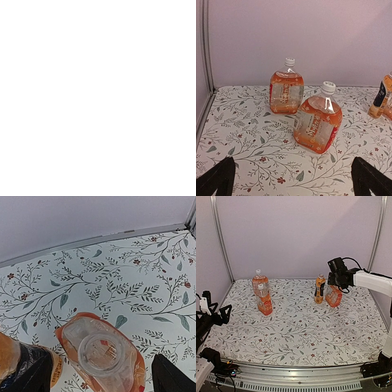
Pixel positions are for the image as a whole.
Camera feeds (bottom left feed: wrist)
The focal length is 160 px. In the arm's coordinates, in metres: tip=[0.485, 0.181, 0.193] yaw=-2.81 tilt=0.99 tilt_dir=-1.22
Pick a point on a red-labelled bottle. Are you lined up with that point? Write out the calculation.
Red-labelled bottle: pixel (103, 356)
Where the gripper would land if lowered vertically: (102, 365)
Gap right in the picture ~ 0.001 m
Gap up in the picture ~ 0.009 m
Picture right, in the arm's axes = (cos(yaw), sin(yaw)) = (cos(-2.81), sin(-2.81)) = (-0.946, -0.326)
Picture up, in the arm's axes = (-sin(yaw), cos(yaw)) = (0.326, -0.946)
Move = gap right * picture right + gap up * picture up = 0.001 * (-0.946, -0.326) + 0.009 * (0.326, -0.946) = (0.002, -0.009) m
Target = tip + move = (0.485, 0.181) + (0.002, -0.009) = (0.487, 0.172) m
Distance to move = sqrt(0.002**2 + (-0.009)**2) = 0.009 m
Lined up (within 0.02 m)? 0.009 < 0.02, so yes
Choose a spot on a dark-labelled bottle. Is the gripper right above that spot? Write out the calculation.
Dark-labelled bottle: pixel (3, 368)
Where the gripper would land if lowered vertically: (102, 365)
Gap right in the picture ~ -0.074 m
Gap up in the picture ~ -0.008 m
Picture right, in the arm's axes = (cos(yaw), sin(yaw)) = (cos(-2.81), sin(-2.81)) = (-0.946, -0.326)
Picture up, in the arm's axes = (-sin(yaw), cos(yaw)) = (0.326, -0.946)
Move = gap right * picture right + gap up * picture up = -0.074 * (-0.946, -0.326) + (-0.008) * (0.326, -0.946) = (0.067, 0.032) m
Target = tip + move = (0.485, 0.181) + (0.067, 0.032) = (0.552, 0.213) m
Distance to move = sqrt(0.067**2 + 0.032**2) = 0.074 m
Lined up (within 0.02 m)? 0.074 >= 0.02, so no
